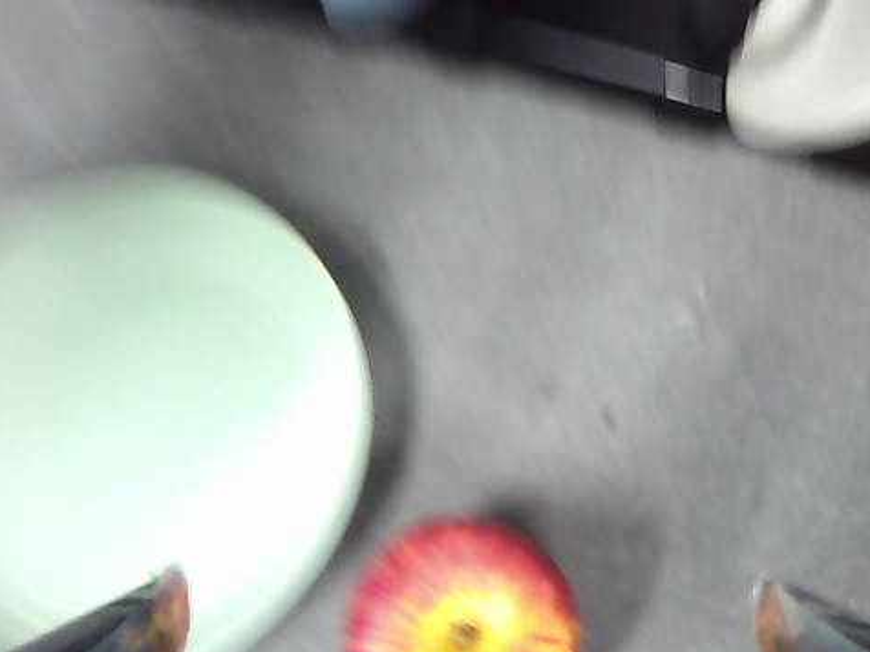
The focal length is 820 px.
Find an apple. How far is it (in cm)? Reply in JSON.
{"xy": [465, 620], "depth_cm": 22.9}
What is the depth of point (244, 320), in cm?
32.7
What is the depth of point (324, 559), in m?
0.30
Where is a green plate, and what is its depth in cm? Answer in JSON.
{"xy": [127, 375], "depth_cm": 33.1}
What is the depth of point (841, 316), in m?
0.29
